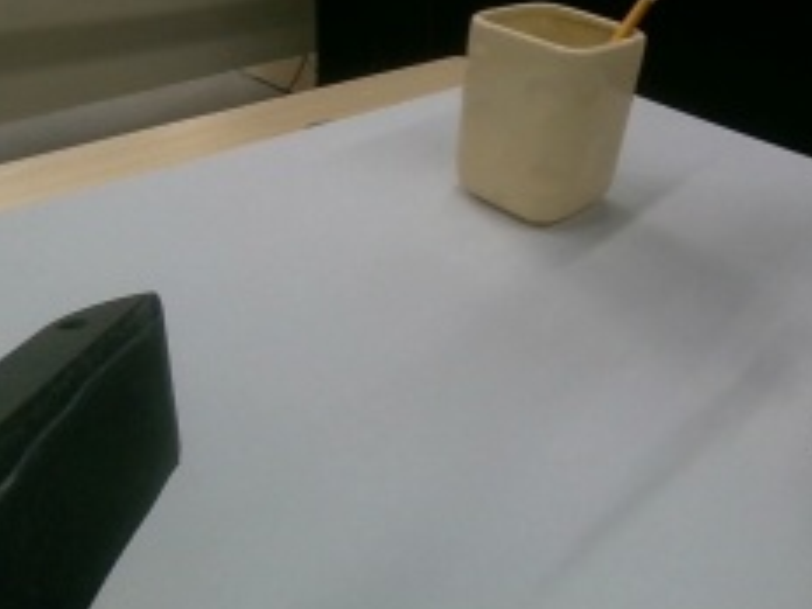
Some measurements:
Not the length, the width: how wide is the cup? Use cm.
Approx. 9.7 centimeters
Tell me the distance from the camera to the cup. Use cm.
Approx. 40.3 centimeters
